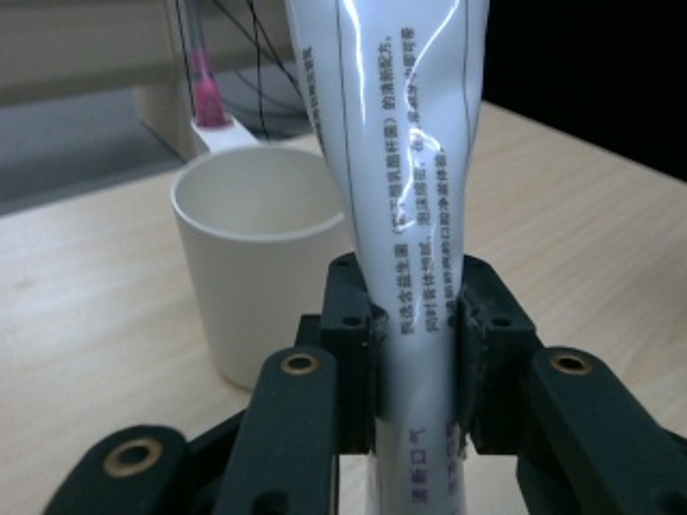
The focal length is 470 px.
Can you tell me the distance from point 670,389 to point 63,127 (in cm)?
219.4

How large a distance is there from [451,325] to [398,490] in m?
0.04

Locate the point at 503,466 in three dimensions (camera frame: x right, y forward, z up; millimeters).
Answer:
(71, 201, -92)

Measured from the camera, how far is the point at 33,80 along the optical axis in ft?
4.08

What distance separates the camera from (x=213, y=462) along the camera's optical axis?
67mm

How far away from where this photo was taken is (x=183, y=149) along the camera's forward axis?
66.29 inches

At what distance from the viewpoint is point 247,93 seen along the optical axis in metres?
2.10

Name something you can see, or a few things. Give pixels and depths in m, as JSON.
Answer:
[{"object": "white cup", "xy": [252, 252], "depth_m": 0.168}]

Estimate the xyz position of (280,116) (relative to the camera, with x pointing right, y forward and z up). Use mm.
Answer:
(-260, 1944, 584)

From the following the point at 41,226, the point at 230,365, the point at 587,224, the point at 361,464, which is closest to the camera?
the point at 361,464

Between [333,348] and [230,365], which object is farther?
[230,365]

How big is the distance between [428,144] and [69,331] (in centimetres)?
24.6

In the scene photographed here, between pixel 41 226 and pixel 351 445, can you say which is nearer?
pixel 351 445

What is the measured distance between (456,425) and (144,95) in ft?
6.56

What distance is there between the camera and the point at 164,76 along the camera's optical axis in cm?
144.0

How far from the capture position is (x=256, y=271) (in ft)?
0.57

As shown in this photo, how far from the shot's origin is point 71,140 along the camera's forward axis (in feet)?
5.98

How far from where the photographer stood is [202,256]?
0.18m
